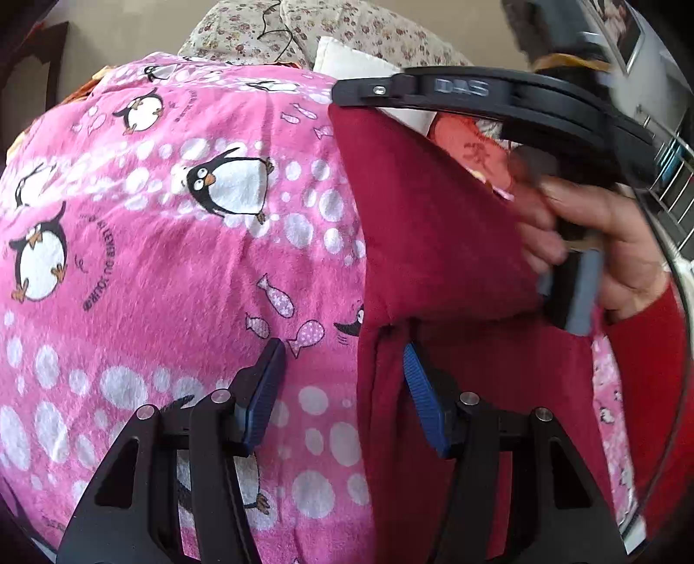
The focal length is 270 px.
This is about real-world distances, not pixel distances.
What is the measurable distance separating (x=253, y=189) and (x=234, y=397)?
0.113 m

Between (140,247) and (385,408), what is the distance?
13.3 centimetres

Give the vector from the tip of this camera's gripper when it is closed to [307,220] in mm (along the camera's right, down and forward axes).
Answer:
(-21, -72, 23)

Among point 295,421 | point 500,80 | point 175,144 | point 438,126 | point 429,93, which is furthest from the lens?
point 438,126

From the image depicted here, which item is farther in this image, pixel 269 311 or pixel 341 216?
pixel 341 216

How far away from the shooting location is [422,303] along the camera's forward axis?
0.419ft

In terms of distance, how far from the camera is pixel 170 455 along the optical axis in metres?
0.058

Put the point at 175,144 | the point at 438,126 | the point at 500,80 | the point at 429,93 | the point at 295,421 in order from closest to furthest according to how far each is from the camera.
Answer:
the point at 500,80 < the point at 429,93 < the point at 295,421 < the point at 175,144 < the point at 438,126

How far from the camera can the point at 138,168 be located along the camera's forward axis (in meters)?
0.113

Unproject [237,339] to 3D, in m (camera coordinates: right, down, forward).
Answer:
(-0.044, 0.023, 0.104)

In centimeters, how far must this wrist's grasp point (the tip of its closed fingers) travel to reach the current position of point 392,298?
3.7

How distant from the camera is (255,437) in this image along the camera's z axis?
2.70 inches

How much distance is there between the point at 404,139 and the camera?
13.6cm

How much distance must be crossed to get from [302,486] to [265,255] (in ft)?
0.359

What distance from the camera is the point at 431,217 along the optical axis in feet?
0.424

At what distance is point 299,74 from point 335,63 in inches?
18.30

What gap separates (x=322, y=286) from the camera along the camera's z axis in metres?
0.145

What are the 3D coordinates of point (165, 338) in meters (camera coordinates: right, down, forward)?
(-0.068, 0.021, 0.085)

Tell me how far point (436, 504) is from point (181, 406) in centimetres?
12.2

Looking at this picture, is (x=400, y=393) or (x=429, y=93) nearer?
(x=429, y=93)

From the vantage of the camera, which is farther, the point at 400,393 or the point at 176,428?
the point at 400,393

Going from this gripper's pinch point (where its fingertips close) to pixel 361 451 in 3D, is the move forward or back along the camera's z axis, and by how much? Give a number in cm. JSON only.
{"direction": "back", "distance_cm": 2.4}

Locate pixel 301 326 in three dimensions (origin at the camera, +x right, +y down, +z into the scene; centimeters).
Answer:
(-2.0, 2.0, 12.6)

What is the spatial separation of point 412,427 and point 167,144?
0.686 ft

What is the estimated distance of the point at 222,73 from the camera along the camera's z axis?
191 mm

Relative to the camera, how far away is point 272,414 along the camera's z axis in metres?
0.097

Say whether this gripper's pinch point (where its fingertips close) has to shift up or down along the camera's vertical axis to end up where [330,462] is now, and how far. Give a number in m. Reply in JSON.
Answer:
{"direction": "down", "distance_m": 0.042}
